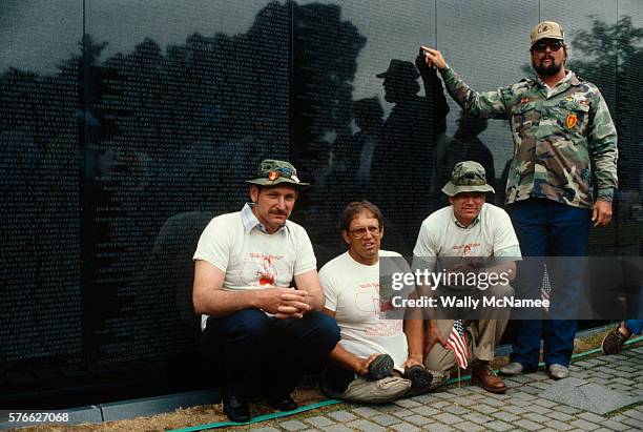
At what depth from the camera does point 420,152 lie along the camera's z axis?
5273 mm

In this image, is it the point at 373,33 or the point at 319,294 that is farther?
the point at 373,33

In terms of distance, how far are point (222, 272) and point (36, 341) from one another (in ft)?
3.84

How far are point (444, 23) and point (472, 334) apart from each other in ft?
8.85

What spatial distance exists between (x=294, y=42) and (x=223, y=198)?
1.29 meters

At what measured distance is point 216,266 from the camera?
3.62m

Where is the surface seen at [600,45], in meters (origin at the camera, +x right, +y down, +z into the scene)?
(2.90, -1.77, 6.45)

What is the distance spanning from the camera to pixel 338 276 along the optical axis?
13.3 feet

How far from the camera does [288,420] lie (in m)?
3.70

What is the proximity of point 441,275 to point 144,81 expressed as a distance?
2.46m

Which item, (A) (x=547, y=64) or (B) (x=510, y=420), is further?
(A) (x=547, y=64)

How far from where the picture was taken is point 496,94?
5.15m

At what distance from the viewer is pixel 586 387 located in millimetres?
4340

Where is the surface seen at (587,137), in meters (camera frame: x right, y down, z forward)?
(2.06, -0.61, 4.80)

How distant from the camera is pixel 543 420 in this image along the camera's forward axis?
146 inches

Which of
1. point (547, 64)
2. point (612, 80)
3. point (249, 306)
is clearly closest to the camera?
point (249, 306)

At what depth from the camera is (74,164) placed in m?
3.75

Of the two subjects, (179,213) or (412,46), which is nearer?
(179,213)

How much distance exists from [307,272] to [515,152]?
2.13m

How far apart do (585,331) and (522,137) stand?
2440mm

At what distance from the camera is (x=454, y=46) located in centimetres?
543

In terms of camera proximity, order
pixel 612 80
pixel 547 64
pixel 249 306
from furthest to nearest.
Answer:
pixel 612 80 > pixel 547 64 > pixel 249 306

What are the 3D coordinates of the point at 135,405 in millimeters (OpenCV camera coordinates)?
(-1164, 1180, 3869)
